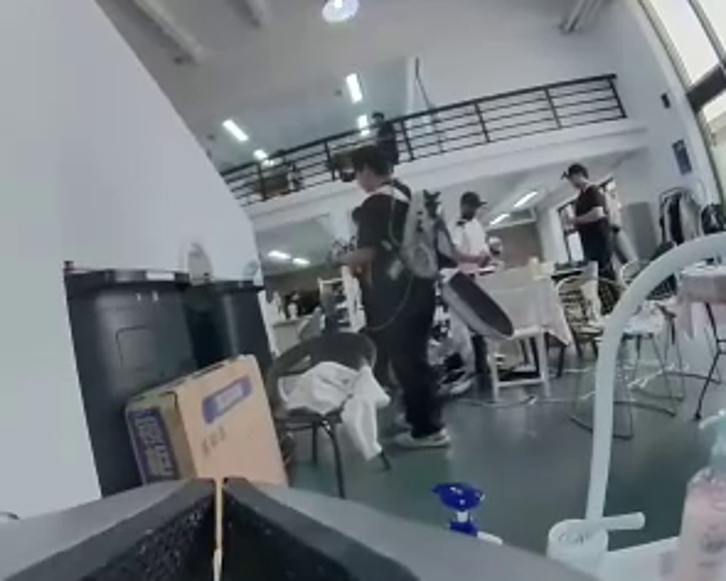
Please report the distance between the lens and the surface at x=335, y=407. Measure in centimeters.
The surface at x=335, y=407 sits about 142 centimetres away.
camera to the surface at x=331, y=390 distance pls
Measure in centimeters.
Estimated at 145 centimetres.
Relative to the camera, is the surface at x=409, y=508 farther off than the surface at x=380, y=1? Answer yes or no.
no
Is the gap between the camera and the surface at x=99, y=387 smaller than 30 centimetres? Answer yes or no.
no
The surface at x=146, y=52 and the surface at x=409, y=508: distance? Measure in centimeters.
The distance is about 665 centimetres.
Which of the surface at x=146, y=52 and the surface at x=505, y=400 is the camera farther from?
That would be the surface at x=146, y=52.
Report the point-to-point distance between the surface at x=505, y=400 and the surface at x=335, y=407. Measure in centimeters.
roughly 158 centimetres
